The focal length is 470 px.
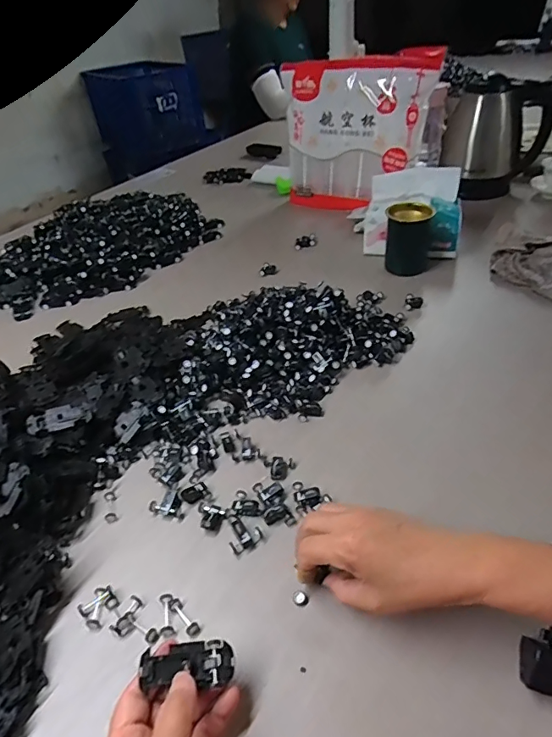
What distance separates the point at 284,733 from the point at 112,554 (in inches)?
8.37

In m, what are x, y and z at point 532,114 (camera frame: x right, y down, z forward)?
(0.573, -0.567, 1.057)

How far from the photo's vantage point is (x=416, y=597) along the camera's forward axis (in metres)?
0.333

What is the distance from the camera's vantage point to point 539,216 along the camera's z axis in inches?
39.35

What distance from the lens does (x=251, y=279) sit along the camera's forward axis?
829 mm

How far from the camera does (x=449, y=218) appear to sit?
0.784m

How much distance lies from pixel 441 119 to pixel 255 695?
3.966 ft

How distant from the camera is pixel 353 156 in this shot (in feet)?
3.201

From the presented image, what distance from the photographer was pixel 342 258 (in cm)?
86.7

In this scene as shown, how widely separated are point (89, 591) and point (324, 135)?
3.007 ft

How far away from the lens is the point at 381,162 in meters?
0.949

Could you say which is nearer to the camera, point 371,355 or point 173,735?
point 173,735

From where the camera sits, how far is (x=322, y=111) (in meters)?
0.951

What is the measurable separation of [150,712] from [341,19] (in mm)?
1103

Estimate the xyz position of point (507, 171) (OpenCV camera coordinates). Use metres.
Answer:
(0.487, -0.414, 0.994)

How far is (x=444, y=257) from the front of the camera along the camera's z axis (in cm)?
81.5

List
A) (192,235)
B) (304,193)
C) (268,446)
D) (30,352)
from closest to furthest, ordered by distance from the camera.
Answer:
(268,446), (30,352), (192,235), (304,193)

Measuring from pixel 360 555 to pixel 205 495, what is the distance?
0.189m

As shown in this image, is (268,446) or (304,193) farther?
(304,193)

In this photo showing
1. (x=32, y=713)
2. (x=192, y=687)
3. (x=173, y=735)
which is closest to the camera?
(x=173, y=735)

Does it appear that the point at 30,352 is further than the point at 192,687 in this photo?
Yes

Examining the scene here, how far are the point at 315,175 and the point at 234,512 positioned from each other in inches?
32.37

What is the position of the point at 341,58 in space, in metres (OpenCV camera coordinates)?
(0.134, -0.632, 0.962)
